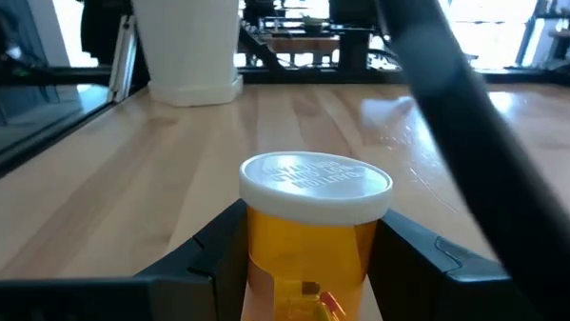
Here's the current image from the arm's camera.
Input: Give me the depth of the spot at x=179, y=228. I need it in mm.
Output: 157 mm
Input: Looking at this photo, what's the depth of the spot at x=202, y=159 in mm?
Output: 250 mm
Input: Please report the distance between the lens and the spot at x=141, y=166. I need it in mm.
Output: 225 mm
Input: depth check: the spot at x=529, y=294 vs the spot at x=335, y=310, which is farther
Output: The spot at x=335, y=310
